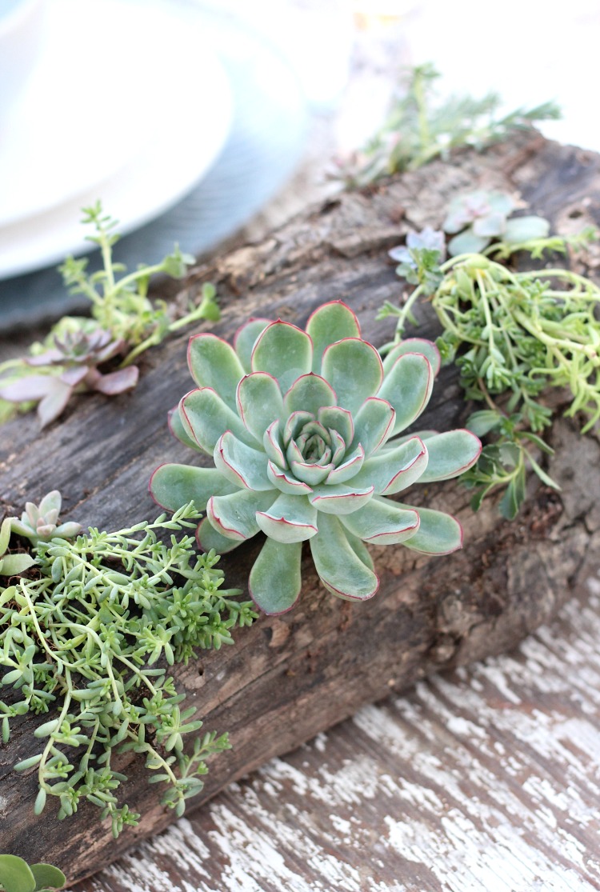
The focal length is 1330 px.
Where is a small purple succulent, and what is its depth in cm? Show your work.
Position in the image: (488, 222)
Endpoints: (444, 222), (547, 222)
Apparent size = 547 - 444 = 103 px
Real size: about 4.7 cm
Distance = focal length * real size / apparent size = 1330 * 4.7 / 103 = 60.7 cm
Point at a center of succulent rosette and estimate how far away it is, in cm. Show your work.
Position in the image: (318, 446)
Endpoints: (275, 462), (353, 433)
Apparent size = sqrt((353 - 275)^2 + (462 - 433)^2) = 83 px
Real size: about 3.0 cm
Distance = focal length * real size / apparent size = 1330 * 3.0 / 83 = 48.1 cm
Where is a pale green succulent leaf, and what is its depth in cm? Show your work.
Position in the image: (341, 563)
Endpoints: (319, 518), (363, 600)
Apparent size = sqrt((363 - 319)^2 + (600 - 518)^2) = 93 px
Real size: about 3.4 cm
Distance = focal length * real size / apparent size = 1330 * 3.4 / 93 = 48.6 cm
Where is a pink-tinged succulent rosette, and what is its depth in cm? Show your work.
Position in the image: (313, 451)
Endpoints: (190, 369), (460, 532)
Apparent size = sqrt((460 - 190)^2 + (532 - 369)^2) = 315 px
Real size: about 11.6 cm
Distance = focal length * real size / apparent size = 1330 * 11.6 / 315 = 49.0 cm
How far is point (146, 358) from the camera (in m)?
0.59
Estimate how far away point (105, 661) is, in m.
0.46
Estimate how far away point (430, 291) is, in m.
0.57
